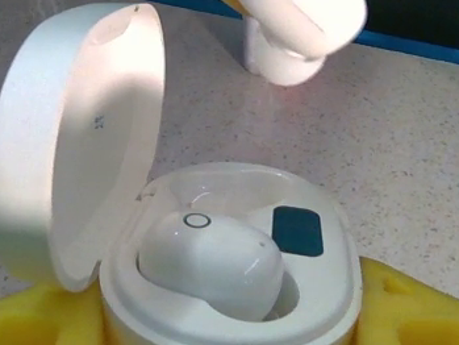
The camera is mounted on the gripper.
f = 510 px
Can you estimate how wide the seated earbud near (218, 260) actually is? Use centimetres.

Maybe 1.2 cm.

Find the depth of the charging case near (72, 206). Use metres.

That's 0.081 m.

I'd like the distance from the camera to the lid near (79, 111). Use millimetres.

84 mm from the camera.

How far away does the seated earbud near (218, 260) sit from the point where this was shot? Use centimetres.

6.6 cm, roughly.

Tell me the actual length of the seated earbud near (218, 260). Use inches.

I make the seated earbud near (218, 260) about 0.8 in.

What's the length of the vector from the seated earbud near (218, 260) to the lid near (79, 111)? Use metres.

It comes to 0.035 m.

